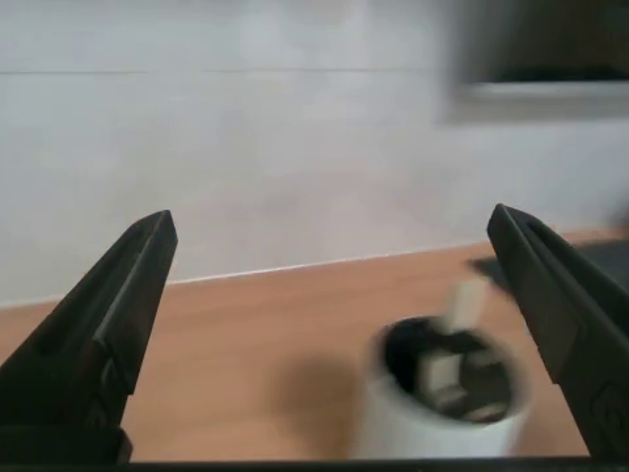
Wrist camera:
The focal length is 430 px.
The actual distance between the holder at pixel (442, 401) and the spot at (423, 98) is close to 23.3 in.
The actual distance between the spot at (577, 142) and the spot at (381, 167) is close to 20.0 in.
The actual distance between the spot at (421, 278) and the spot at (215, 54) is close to 22.1 in.
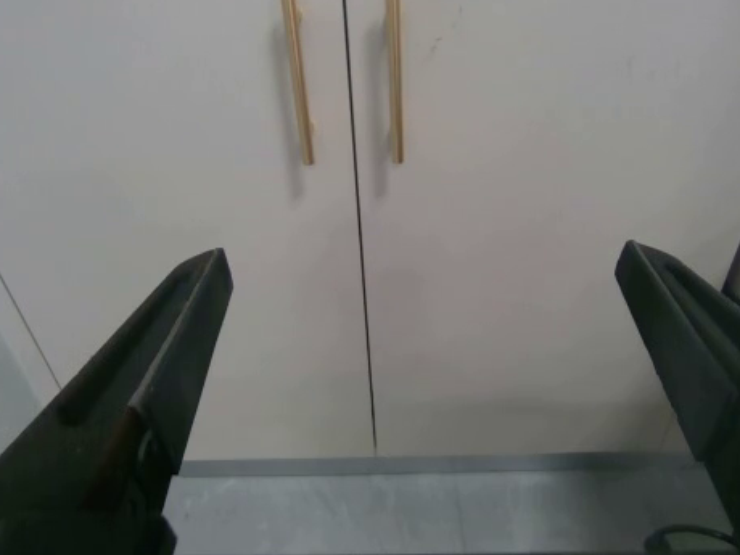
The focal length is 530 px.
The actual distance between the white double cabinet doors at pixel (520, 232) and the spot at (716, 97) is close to 7.8 in.
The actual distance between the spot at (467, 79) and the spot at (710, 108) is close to 8.4 in.
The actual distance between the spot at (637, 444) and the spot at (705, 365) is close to 27.6 in.
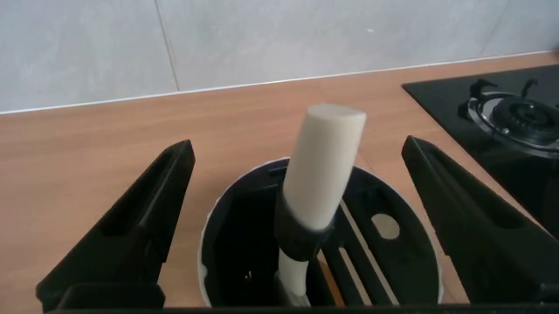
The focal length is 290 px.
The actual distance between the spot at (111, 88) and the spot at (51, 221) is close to 11.8 in.
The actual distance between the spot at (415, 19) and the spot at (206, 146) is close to 20.8 in.
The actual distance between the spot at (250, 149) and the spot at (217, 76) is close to 8.7 in.
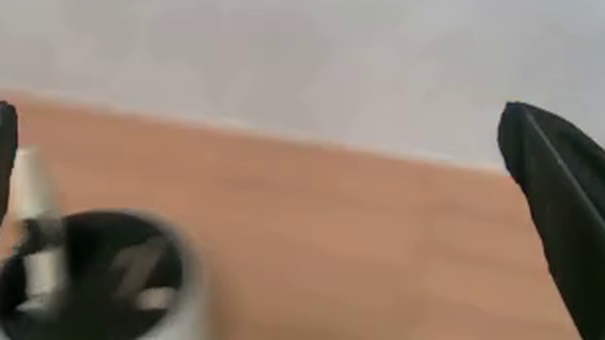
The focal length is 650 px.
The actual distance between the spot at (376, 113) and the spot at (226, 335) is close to 13.8 in.
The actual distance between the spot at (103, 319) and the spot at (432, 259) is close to 15.0 in.
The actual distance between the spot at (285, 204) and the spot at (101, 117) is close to 14.0 in.
